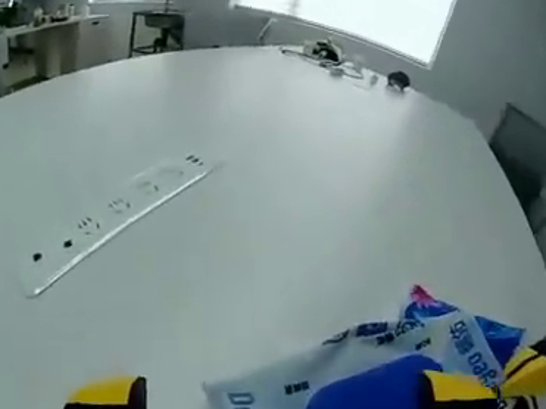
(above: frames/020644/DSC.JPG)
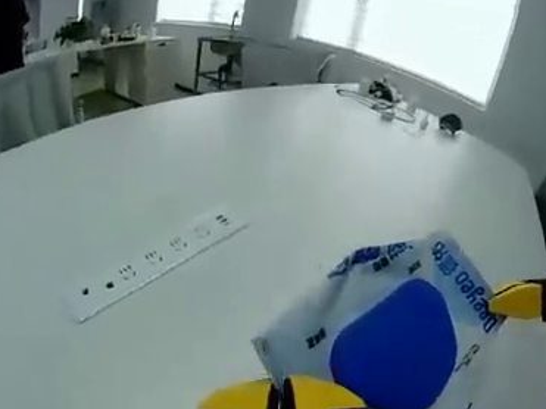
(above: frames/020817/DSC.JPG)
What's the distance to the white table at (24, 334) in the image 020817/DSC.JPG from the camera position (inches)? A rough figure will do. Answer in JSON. {"estimate_in": 10}
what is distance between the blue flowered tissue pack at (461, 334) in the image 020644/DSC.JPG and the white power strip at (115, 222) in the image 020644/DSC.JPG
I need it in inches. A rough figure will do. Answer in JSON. {"estimate_in": 13}
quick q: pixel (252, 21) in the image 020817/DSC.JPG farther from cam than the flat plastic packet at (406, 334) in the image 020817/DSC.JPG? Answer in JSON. {"estimate": true}
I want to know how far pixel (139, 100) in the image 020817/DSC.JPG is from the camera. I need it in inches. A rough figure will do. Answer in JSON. {"estimate_in": 121}
